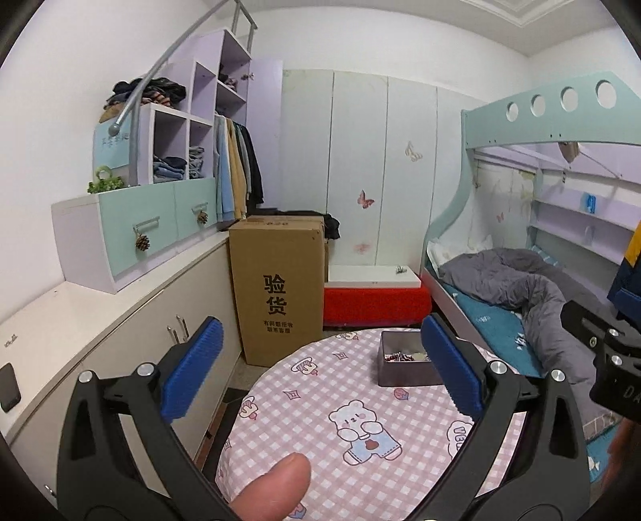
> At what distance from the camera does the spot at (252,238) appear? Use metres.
I'd estimate 1.083 metres.
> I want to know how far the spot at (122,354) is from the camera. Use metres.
Somewhere near 0.419 metres.
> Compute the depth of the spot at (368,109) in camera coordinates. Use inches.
Depth: 60.6 inches.
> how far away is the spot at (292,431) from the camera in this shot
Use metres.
Looks like 0.301 metres.
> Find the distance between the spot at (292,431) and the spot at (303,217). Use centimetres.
I get 112.0 centimetres.
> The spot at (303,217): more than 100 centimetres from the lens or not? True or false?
True.
